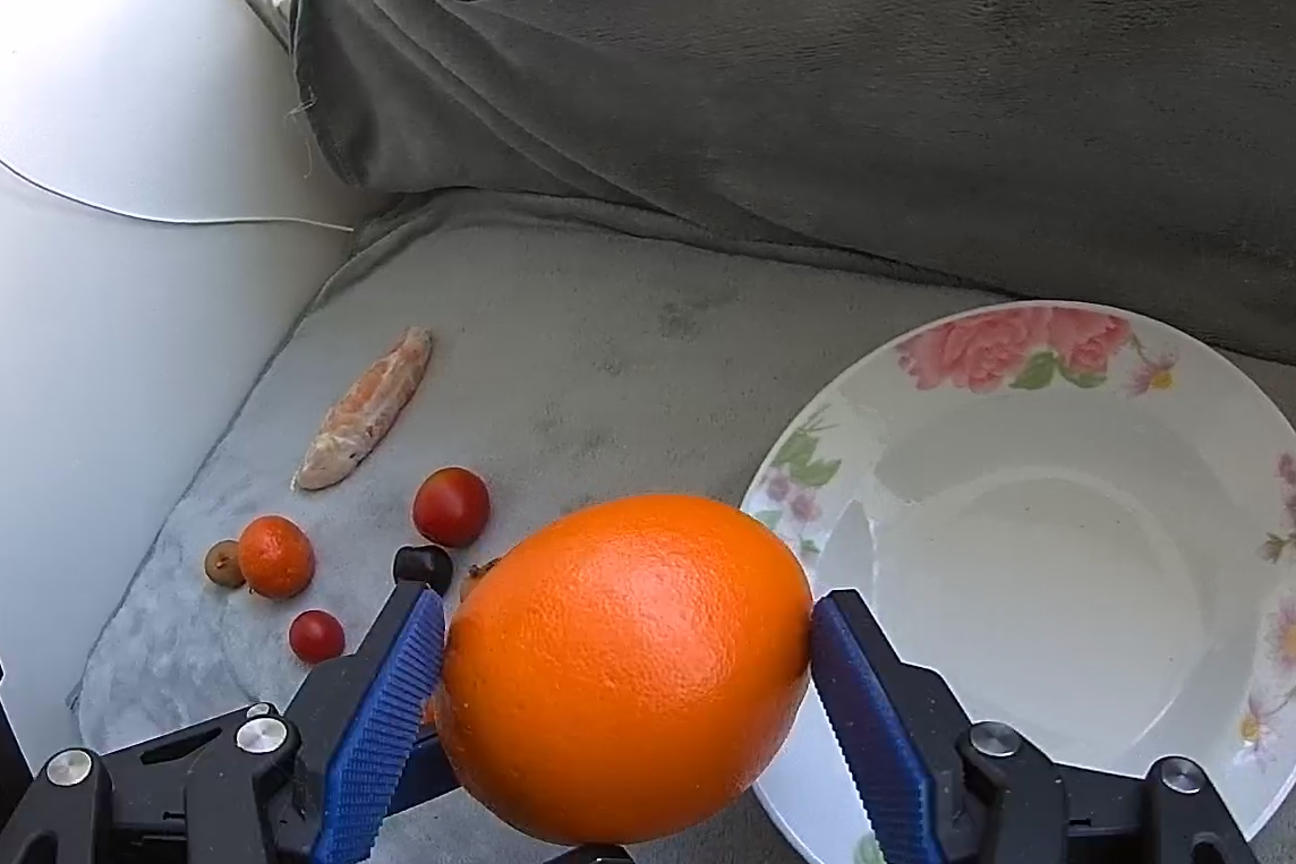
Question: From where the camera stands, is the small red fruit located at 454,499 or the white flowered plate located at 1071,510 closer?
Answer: The white flowered plate

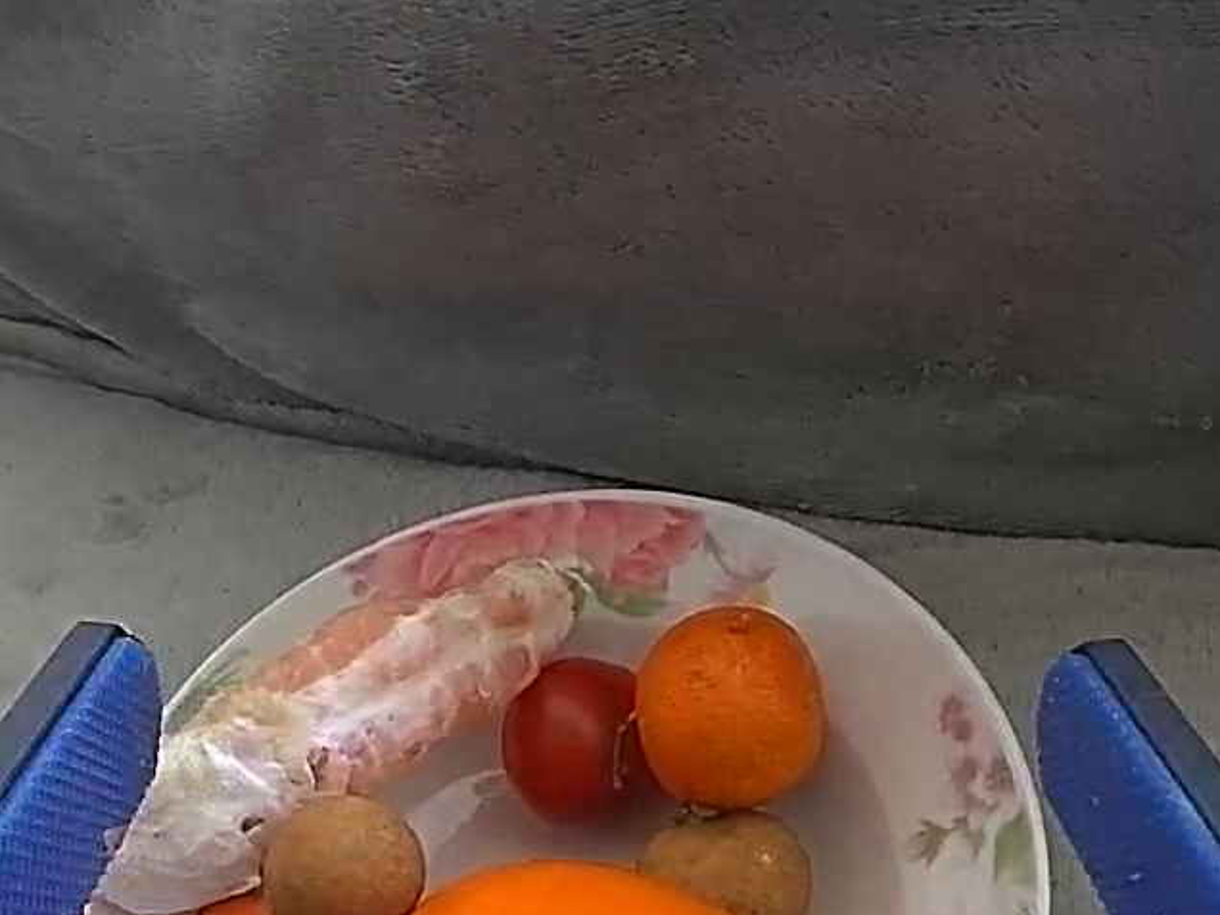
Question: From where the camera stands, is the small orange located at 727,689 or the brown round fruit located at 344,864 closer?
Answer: The brown round fruit

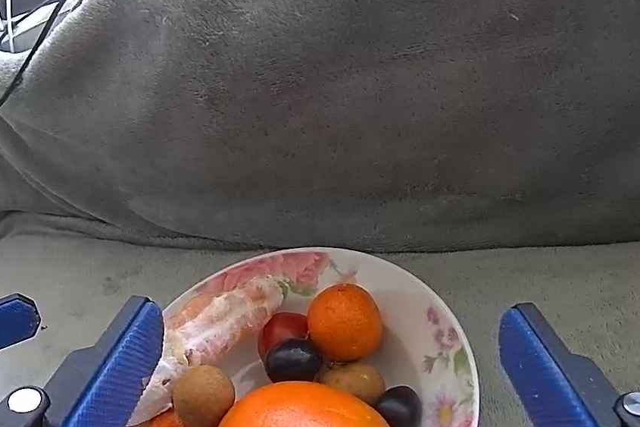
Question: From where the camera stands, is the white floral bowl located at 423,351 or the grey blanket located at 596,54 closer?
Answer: The grey blanket

